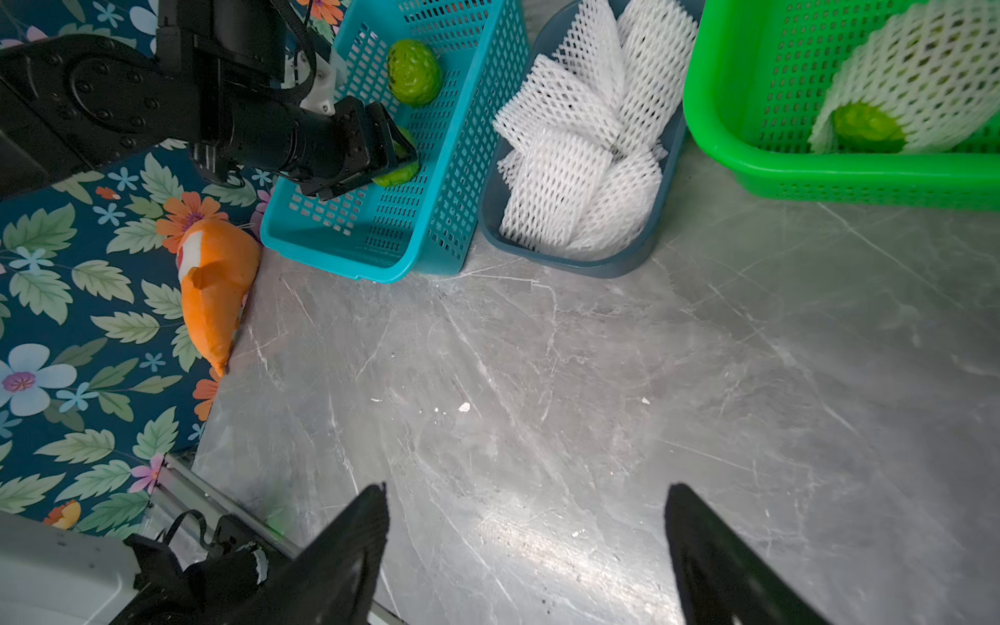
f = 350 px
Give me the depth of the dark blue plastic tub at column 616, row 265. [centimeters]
Close to 27.1 cm.

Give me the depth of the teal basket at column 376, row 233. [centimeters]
Close to 48.6 cm.

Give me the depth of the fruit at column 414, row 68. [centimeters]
Close to 45.0 cm.

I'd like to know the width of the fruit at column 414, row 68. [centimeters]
7.0 cm or so.

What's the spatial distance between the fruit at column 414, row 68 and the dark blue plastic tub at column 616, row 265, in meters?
~0.376 m

